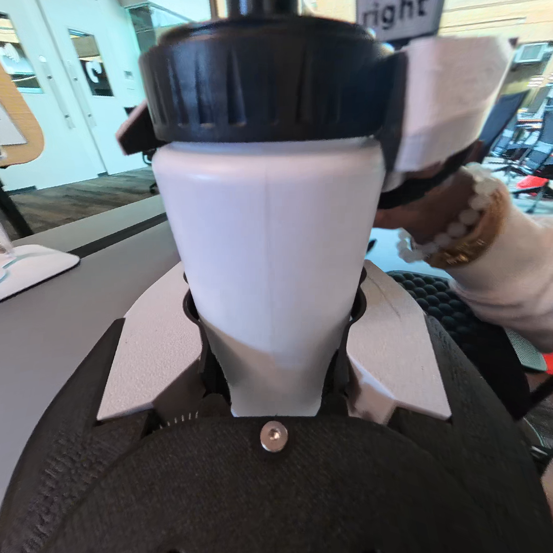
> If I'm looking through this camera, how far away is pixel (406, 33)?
13 centimetres
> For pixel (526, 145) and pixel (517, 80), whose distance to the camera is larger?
pixel (517, 80)
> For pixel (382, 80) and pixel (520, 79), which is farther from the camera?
pixel (520, 79)
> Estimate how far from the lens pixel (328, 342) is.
9 centimetres
